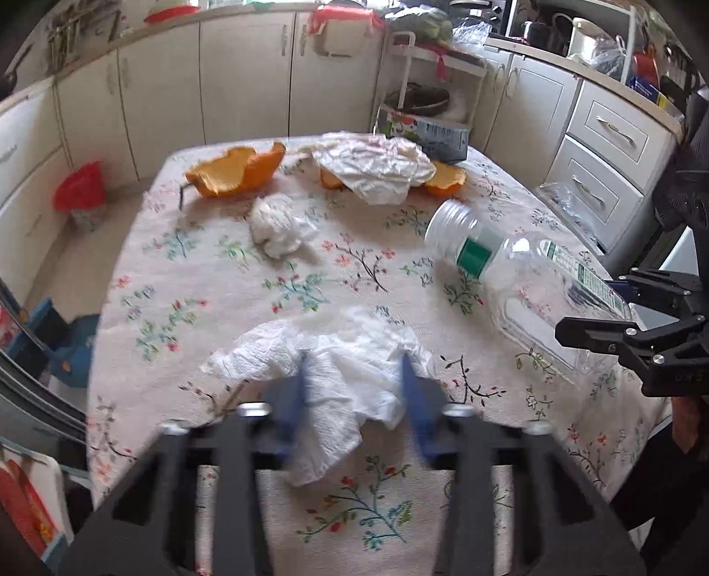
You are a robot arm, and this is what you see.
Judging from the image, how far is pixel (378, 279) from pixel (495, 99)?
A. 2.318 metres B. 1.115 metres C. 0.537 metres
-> B.
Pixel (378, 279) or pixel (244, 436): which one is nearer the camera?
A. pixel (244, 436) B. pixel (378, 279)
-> A.
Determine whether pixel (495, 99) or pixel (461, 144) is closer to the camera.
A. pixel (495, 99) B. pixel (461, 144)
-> B.
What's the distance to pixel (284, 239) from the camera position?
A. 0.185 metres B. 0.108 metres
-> A.
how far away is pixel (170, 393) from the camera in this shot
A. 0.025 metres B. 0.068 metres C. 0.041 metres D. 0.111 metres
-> D.
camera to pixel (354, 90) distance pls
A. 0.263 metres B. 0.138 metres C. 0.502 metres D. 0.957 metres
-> D.
